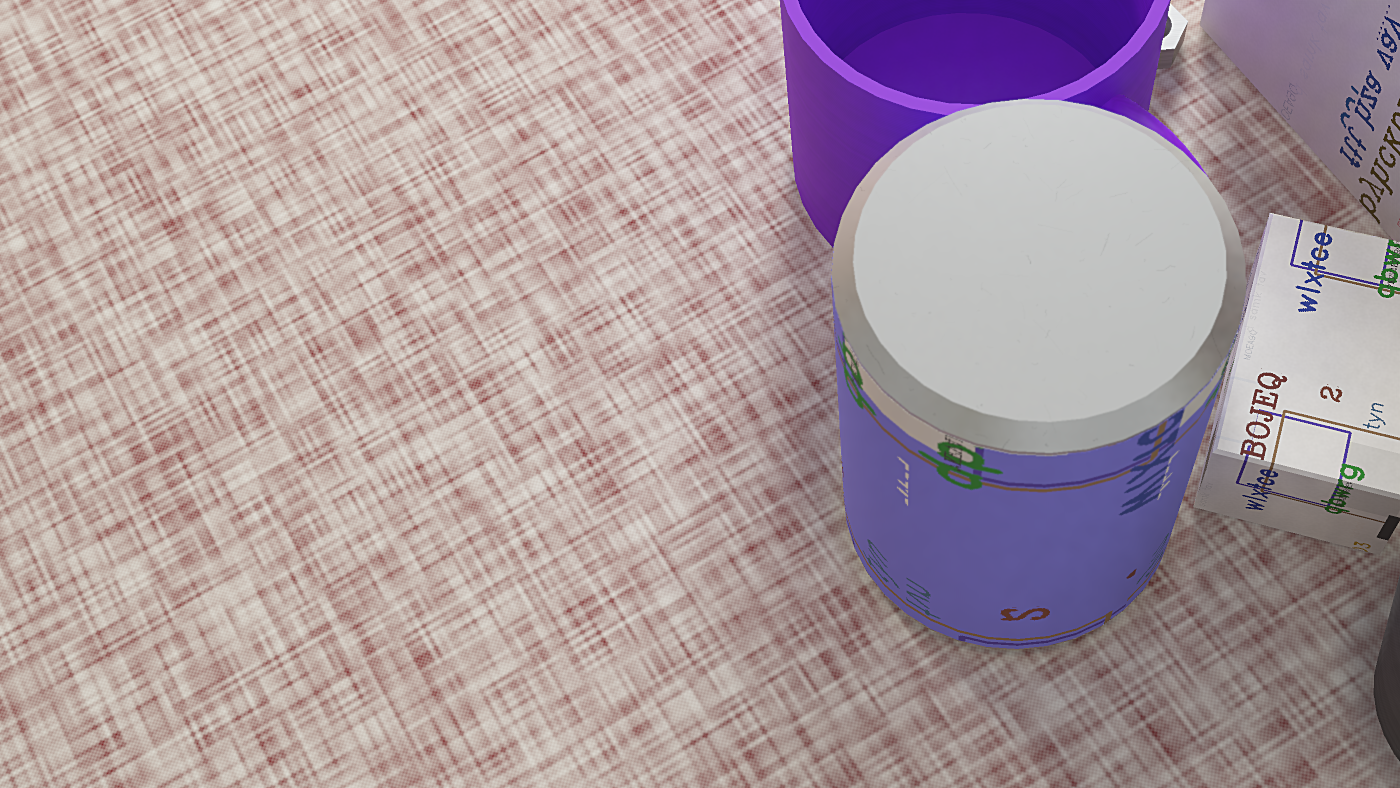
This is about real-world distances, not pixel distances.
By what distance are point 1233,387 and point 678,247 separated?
141 mm

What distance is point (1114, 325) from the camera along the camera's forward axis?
1.109ft

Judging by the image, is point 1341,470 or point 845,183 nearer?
point 1341,470

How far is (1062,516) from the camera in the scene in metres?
0.358

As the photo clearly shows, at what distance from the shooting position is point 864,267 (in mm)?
348

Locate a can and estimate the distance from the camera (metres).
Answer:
(1027,364), 0.336 metres

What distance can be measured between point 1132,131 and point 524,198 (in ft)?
0.608

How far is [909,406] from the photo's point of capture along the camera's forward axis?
1.110 ft

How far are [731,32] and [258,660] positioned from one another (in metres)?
0.203

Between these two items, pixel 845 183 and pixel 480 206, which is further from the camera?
pixel 480 206

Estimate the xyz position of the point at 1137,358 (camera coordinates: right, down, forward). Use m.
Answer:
(0.076, -0.006, 0.335)

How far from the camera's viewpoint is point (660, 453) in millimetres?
457

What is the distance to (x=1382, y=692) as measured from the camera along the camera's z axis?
0.402 meters

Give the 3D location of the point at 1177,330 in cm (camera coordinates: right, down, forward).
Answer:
(8.3, -1.1, 33.6)

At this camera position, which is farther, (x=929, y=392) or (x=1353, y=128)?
(x=1353, y=128)

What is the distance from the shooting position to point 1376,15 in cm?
42.4

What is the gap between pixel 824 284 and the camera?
0.474m

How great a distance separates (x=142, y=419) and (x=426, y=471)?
0.074 m
